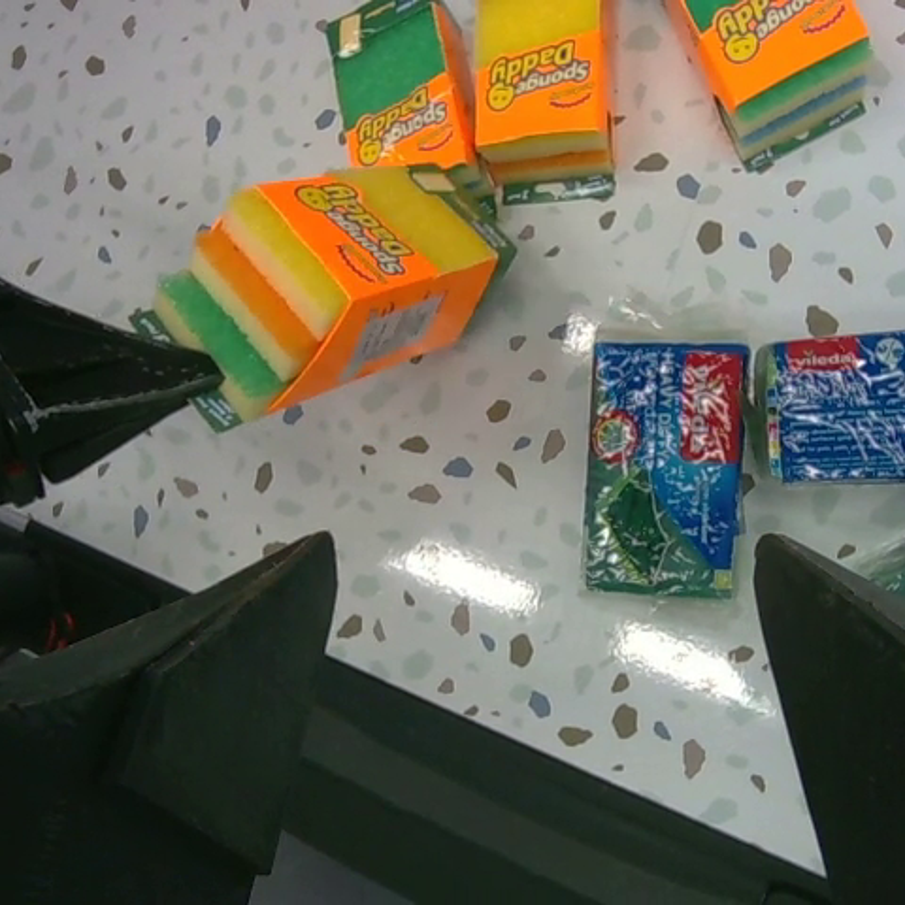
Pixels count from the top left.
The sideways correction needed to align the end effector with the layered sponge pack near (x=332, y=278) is 3.4 inches to the left.
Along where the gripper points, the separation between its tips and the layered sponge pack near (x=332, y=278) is 6.5 inches.
